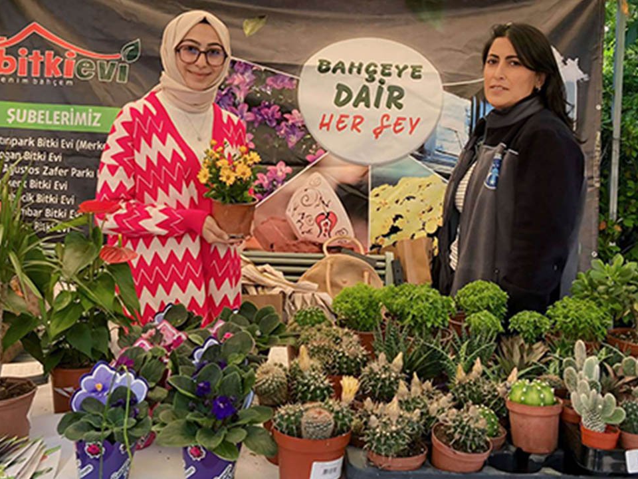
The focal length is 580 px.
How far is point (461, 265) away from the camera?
312 centimetres

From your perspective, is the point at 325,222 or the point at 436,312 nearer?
the point at 436,312

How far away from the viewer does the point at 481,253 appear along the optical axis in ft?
10.0

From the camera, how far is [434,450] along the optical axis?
1111mm

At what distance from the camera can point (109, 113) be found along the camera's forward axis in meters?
3.26

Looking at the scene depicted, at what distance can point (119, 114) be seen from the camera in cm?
206

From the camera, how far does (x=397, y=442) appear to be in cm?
108

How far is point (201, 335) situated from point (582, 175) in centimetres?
241

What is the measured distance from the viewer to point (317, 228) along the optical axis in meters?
3.31

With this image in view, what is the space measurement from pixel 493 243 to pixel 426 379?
170 cm

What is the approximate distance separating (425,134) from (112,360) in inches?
91.5

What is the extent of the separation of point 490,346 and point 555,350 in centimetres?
23

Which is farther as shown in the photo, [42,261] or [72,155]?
[72,155]

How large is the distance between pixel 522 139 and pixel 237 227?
5.69 feet

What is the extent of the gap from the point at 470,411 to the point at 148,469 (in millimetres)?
674

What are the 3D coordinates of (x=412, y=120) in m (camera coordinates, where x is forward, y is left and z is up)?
(3.27, -0.53, 0.67)

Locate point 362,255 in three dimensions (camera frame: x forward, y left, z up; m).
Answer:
(3.21, -0.24, -0.09)

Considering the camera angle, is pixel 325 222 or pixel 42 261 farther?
pixel 325 222

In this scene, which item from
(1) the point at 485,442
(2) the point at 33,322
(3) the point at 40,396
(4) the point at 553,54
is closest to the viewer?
(1) the point at 485,442

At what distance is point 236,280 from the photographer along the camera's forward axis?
2.20 metres

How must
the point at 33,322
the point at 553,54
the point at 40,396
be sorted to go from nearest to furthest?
1. the point at 33,322
2. the point at 40,396
3. the point at 553,54

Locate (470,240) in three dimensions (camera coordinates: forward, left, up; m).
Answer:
(3.08, -0.81, -0.01)

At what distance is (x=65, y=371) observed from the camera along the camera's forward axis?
1396 millimetres
